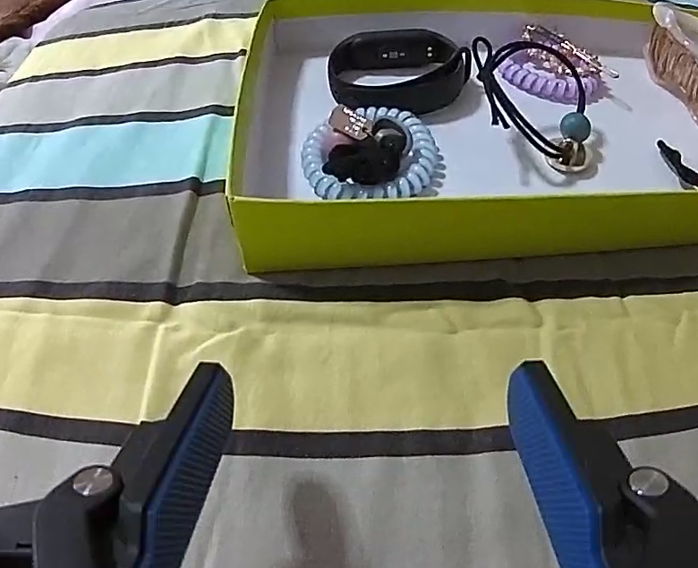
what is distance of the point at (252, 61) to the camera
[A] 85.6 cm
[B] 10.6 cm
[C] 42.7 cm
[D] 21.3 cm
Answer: D
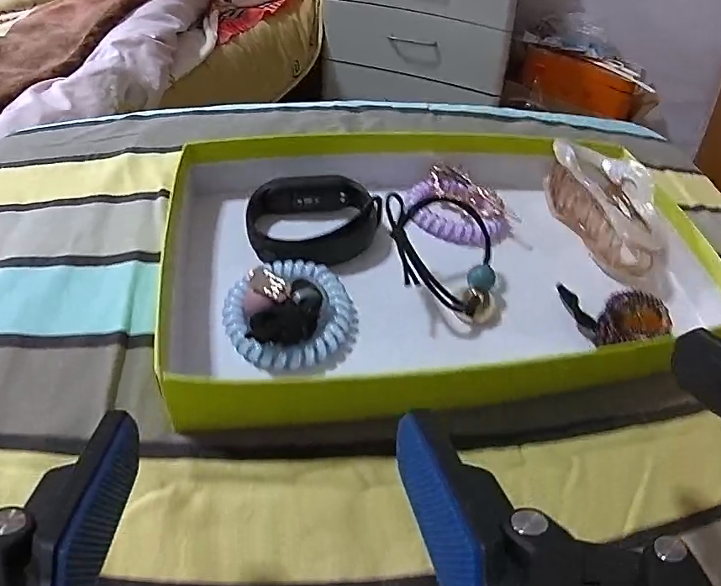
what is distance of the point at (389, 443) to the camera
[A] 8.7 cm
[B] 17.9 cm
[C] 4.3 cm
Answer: B
